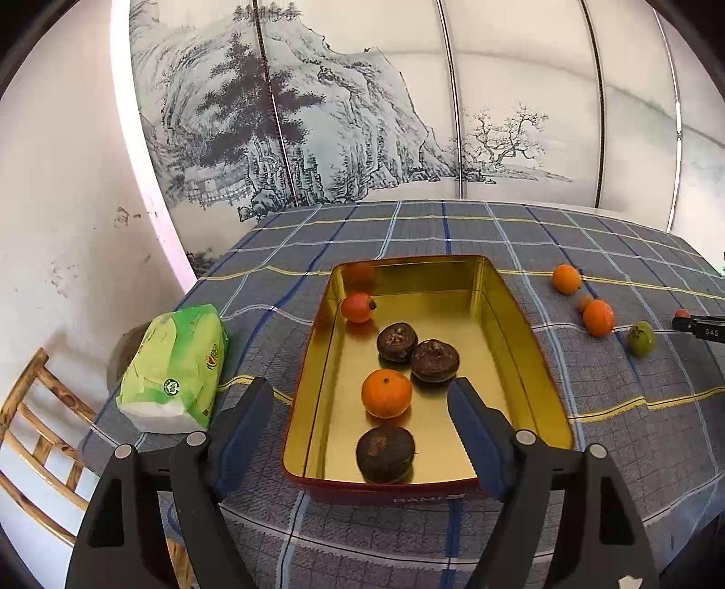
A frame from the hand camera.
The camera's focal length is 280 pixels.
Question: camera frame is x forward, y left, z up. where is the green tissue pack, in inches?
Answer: (8.0, 6.7, -2.6)

